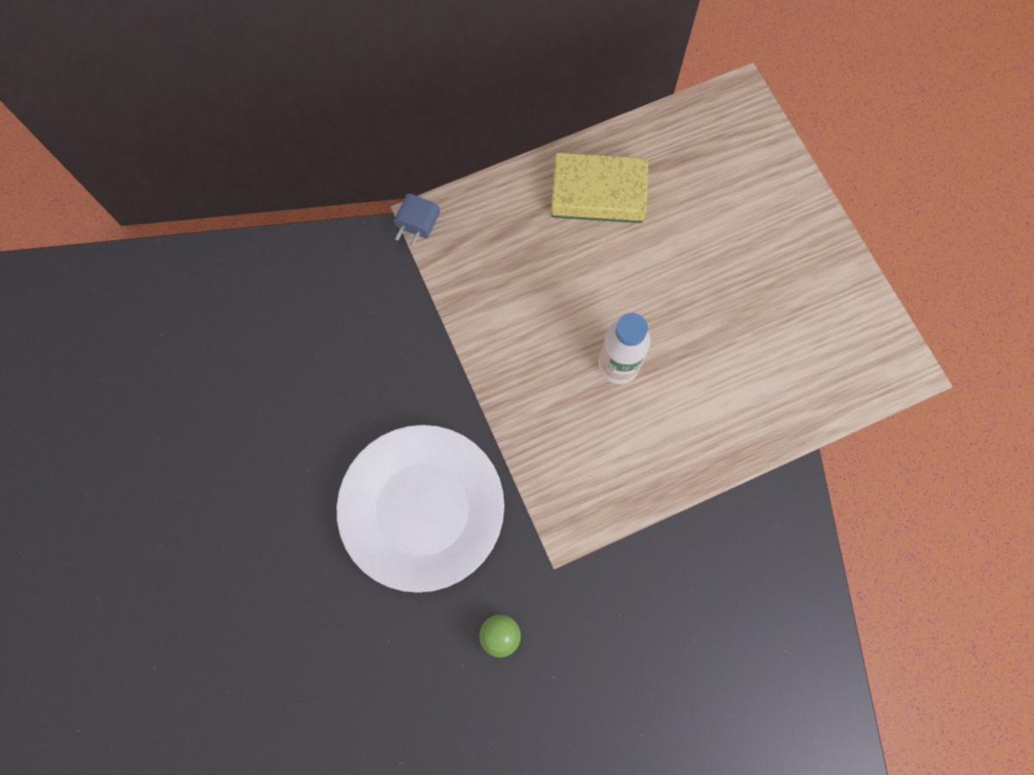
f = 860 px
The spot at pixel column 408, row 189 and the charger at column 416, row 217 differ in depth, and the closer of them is the charger at column 416, row 217.
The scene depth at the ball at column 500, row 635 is 821 mm.
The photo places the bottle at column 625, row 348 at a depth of 841 mm.
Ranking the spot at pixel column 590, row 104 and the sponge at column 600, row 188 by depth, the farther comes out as the spot at pixel column 590, row 104.
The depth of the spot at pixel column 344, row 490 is 881 mm.
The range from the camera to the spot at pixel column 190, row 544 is 887 mm.
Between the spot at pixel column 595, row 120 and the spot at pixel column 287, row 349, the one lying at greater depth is the spot at pixel column 595, row 120.
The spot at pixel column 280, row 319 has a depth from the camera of 956 mm.
